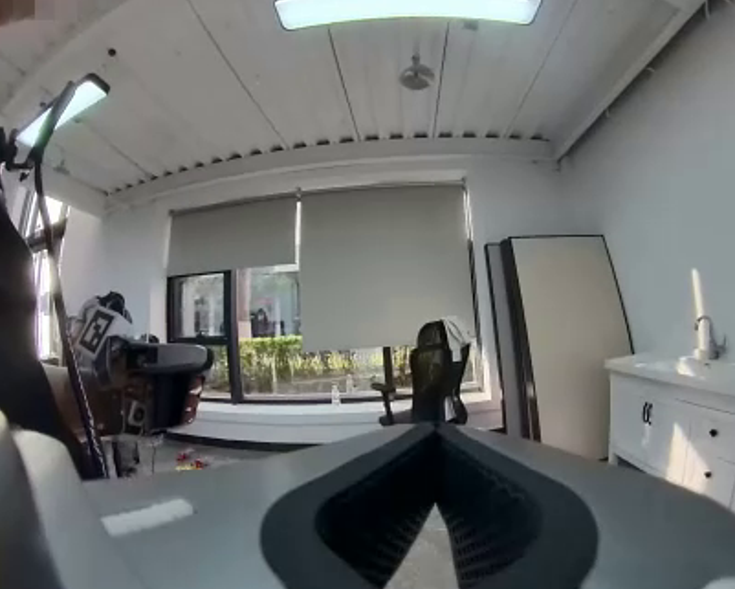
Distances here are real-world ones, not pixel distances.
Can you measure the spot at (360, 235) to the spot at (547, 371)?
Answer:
2.15 m.
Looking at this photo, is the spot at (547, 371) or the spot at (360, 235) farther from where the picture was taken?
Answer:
The spot at (360, 235).
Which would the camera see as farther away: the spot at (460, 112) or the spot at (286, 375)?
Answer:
The spot at (286, 375).
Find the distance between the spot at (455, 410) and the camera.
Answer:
1.82 m.
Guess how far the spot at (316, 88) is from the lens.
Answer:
1.93 m.
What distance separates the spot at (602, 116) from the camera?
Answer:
1.58 m.
